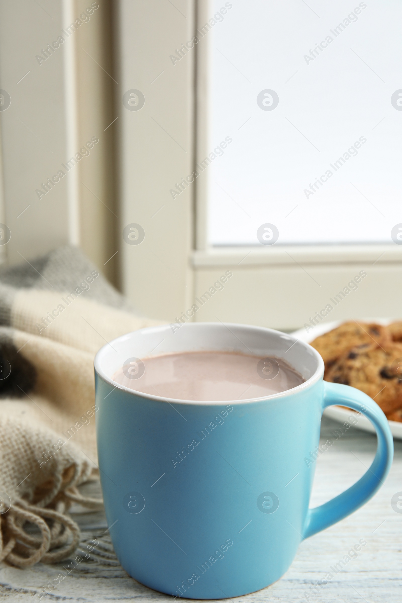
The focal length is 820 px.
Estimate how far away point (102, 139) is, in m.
0.531
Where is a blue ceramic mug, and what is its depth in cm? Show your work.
Location: (217, 465)
Opposite edges: (111, 533), (352, 388)
Span in the image = sqrt((352 - 111)^2 + (533 - 388)^2) = 281 px
Actual span: about 10.4 cm
Distance from the camera = focal length * actual span / span in the image = 820 * 10.4 / 281 = 30.3 cm
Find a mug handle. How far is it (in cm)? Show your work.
Location: (373, 471)
Opposite edges: (340, 520), (367, 395)
Span in the image = sqrt((367 - 340)^2 + (520 - 395)^2) = 128 px
Actual span: about 5.0 cm
Distance from the camera = focal length * actual span / span in the image = 820 * 5.0 / 128 = 32.0 cm
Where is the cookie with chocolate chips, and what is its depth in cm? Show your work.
Location: (348, 339)
Opposite edges: (316, 350), (386, 327)
Span in the image = sqrt((386 - 316)^2 + (350 - 327)^2) = 74 px
Actual span: about 4.2 cm
Distance from the camera = focal length * actual span / span in the image = 820 * 4.2 / 74 = 46.5 cm
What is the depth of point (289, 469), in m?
0.307
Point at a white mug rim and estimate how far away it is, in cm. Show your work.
Location: (160, 398)
Opposite edges: (93, 365), (323, 371)
Span in the image = sqrt((323 - 93)^2 + (371 - 365)^2) = 230 px
Actual span: about 8.7 cm
Distance from the camera = focal length * actual span / span in the image = 820 * 8.7 / 230 = 31.0 cm
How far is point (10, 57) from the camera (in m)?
0.494
